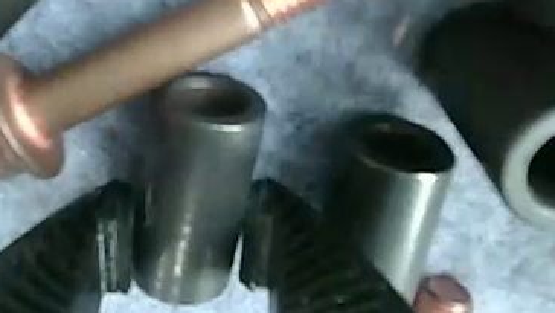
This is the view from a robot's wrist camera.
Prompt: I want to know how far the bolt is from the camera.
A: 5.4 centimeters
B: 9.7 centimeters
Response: B

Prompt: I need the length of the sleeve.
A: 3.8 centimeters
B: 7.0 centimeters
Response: A

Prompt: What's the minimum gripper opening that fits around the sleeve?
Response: 1.5 centimeters

